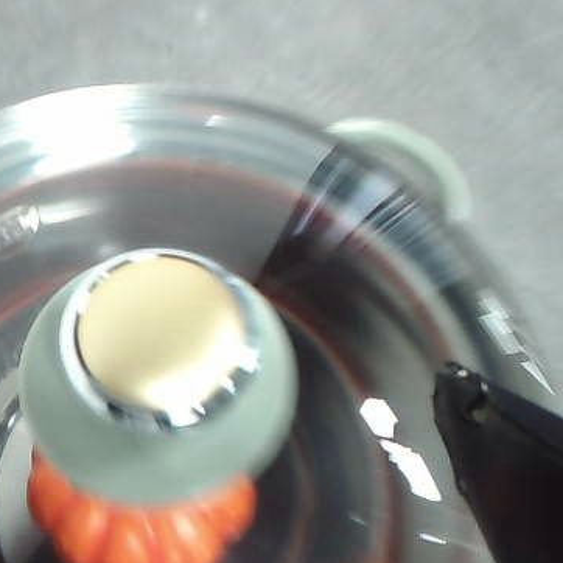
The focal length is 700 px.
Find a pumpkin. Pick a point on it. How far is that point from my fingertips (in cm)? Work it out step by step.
Where the fingertips would meet: pixel (200, 389), depth ≈ 13.3 cm
Pumpkin: pixel (118, 548), depth ≈ 23.1 cm
Ahead = object depth - fingertip depth = 23.1 - 13.3 = 9.8 cm
Right of the fingertips ≈ -2.7 cm
Down from the fingertips ≈ 7.2 cm
Straight-line distance = √(ahead² + right² + down²) = √(9.8² + (-2.7)² + 7.2²) = 12.5 cm
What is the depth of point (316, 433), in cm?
31.4
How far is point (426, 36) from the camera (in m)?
0.50
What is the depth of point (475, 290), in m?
0.25
